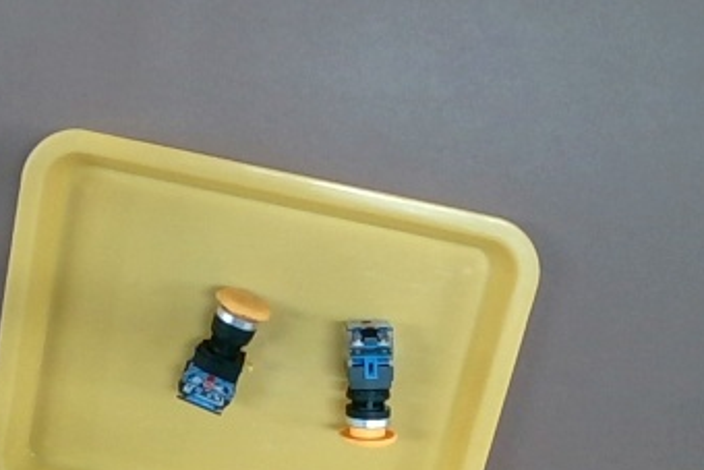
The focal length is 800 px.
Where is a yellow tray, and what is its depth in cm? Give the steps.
Location: (71, 406)
Opposite edges: (3, 310), (499, 416)
Size in the image = sqrt((499 - 3)**2 + (416 - 310)**2) = 507 px
True size ~ 33.0 cm
Distance = focal length * true size / size in the image = 800 * 33.0 / 507 = 52.1 cm
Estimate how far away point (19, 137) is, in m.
0.529
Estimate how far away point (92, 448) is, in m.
0.568
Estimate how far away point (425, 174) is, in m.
0.516
